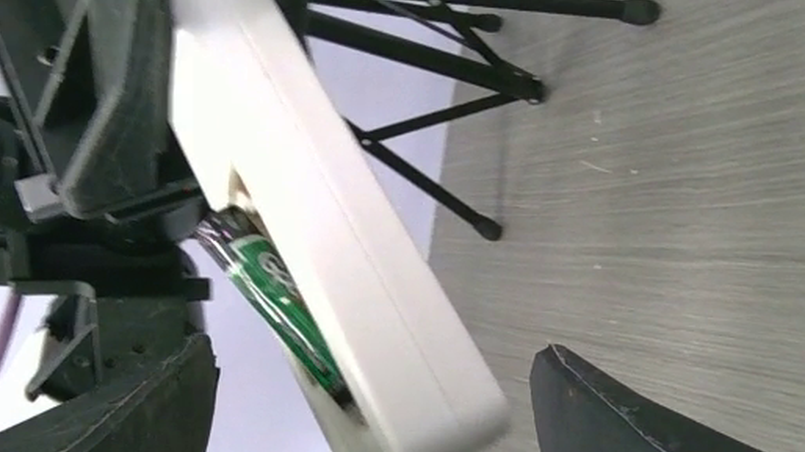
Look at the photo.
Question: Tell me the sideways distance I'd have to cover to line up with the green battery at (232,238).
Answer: left by 2.4 centimeters

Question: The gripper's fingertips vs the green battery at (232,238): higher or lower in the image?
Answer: lower

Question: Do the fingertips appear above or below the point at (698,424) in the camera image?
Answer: above

